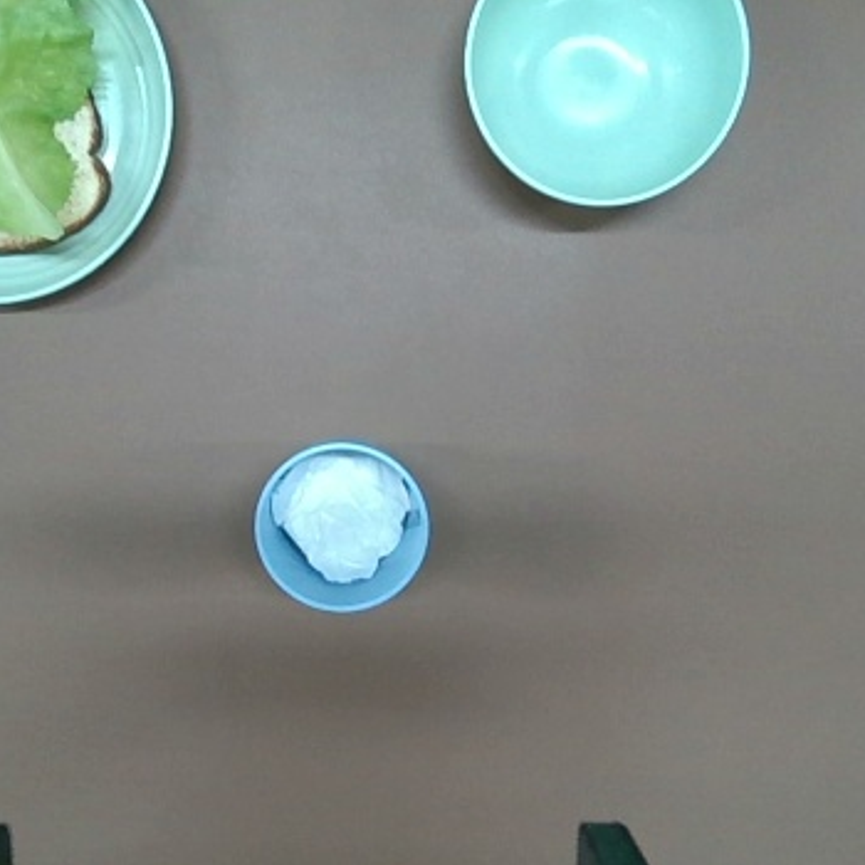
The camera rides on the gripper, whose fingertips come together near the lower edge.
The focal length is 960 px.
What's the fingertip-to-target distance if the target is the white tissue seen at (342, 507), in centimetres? 33.1
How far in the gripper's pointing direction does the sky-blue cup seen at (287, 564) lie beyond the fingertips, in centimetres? 33.3
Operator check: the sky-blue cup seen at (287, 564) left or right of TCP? left
